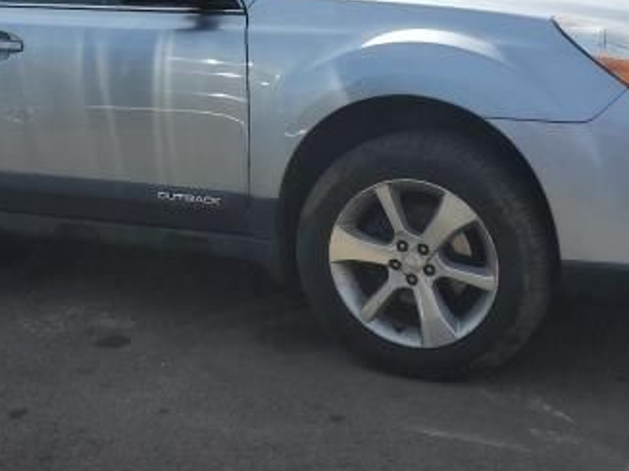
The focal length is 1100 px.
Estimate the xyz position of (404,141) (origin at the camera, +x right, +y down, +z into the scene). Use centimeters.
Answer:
(30, -31, 363)

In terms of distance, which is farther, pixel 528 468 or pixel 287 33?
pixel 287 33

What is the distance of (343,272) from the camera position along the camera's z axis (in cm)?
379

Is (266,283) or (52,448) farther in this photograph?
(266,283)

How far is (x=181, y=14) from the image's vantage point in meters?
3.92

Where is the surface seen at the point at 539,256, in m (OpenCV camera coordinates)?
(0.70, 0.06, 3.50)

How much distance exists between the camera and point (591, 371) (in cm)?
385

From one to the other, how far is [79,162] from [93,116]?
0.67 feet

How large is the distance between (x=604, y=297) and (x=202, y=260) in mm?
2314

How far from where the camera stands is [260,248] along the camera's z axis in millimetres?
3939

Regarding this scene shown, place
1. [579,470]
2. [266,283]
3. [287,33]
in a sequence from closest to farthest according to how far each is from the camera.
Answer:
[579,470] → [287,33] → [266,283]

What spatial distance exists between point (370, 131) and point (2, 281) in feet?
7.09

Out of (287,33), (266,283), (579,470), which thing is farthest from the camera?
(266,283)

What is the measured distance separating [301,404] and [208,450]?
414 millimetres

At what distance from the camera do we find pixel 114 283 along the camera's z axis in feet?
16.3

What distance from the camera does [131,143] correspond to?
4.03 m

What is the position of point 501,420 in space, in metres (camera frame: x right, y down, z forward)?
(0.57, 0.57, 3.47)

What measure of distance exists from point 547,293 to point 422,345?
443mm

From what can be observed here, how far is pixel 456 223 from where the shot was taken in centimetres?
356

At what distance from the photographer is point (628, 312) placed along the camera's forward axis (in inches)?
174

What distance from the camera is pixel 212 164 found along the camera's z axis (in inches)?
155

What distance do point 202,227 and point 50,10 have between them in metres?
1.05
